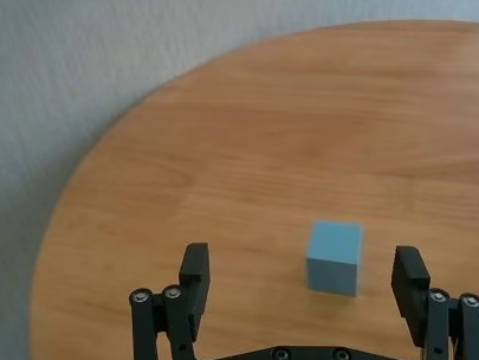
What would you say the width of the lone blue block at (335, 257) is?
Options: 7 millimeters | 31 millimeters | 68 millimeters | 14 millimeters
31 millimeters

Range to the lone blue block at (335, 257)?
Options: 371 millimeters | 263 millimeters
263 millimeters

